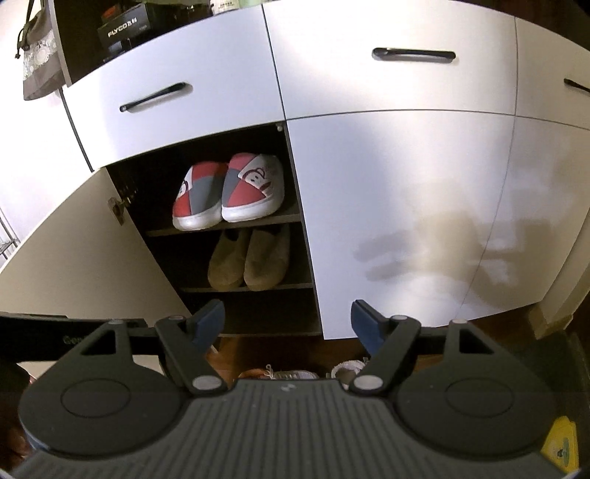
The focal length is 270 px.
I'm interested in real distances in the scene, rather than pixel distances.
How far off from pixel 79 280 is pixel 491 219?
80.7cm

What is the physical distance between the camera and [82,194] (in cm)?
39.2

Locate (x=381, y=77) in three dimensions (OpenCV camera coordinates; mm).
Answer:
(135, -232, 336)

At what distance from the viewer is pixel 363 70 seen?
0.333m

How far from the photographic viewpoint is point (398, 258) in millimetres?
553

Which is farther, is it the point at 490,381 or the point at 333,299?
the point at 333,299

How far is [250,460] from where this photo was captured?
0.035 meters

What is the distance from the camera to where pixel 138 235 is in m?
0.557

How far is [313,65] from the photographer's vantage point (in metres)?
0.333

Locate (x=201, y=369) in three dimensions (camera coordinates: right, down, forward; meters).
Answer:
(-0.022, 0.034, 0.062)

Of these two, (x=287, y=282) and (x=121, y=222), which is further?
(x=287, y=282)

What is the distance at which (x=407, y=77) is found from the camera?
0.331 metres

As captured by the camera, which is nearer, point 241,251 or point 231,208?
point 231,208

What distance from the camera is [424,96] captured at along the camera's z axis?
0.345 meters

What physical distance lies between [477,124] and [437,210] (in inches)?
7.22

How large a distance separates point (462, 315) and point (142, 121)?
925 mm

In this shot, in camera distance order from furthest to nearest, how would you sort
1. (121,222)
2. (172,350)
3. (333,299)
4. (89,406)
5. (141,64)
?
(333,299), (121,222), (141,64), (172,350), (89,406)

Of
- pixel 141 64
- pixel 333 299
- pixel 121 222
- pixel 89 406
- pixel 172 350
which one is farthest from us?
pixel 333 299

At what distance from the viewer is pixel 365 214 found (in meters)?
0.491

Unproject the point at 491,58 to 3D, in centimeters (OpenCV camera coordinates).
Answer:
(33.0, -28.9, 27.9)

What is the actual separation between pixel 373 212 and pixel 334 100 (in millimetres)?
215

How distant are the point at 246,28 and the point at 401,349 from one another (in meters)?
0.405

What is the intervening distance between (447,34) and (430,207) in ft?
1.039
